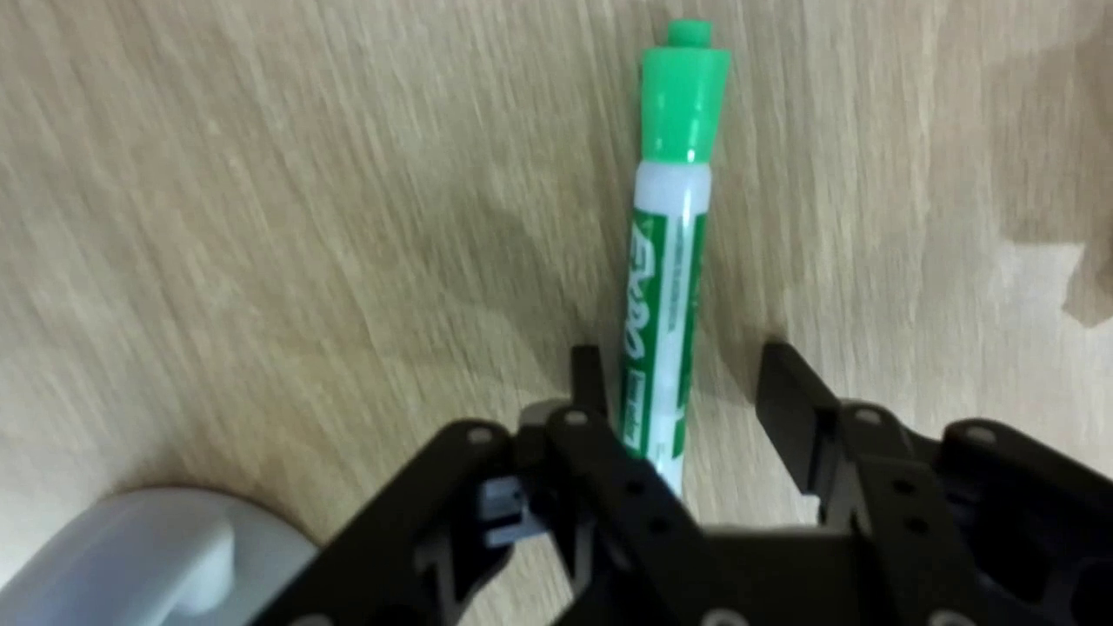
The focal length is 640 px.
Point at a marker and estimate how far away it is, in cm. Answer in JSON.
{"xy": [685, 66], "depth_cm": 13.1}
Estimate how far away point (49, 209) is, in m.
0.158
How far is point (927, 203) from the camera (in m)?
0.154
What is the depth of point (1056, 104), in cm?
14.5
